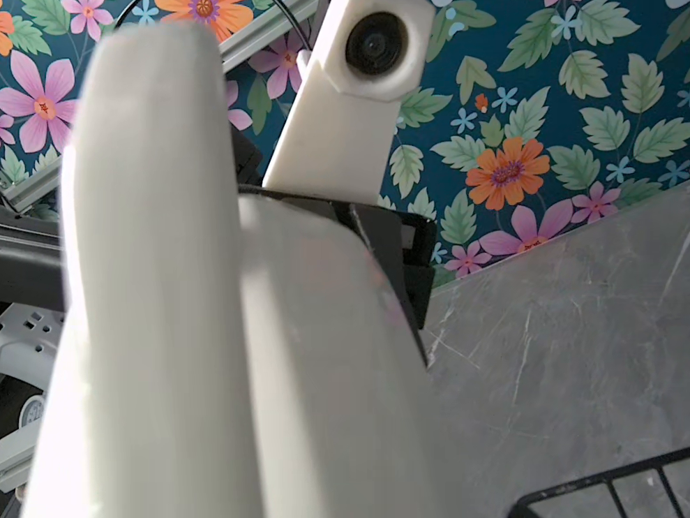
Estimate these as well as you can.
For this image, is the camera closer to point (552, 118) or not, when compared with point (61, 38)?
No
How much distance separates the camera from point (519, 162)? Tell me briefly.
About 67.7cm.
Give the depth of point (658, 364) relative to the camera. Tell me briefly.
Depth: 46.2cm.
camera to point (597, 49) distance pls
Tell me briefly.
It's 61.7cm away.
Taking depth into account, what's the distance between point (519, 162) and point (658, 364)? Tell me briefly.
About 30.2cm.
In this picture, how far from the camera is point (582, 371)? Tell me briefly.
I'd estimate 48.8cm.
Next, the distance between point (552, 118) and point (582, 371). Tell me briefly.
I get 31.8cm.
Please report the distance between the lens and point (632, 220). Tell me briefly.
It's roughly 61.4cm from the lens.
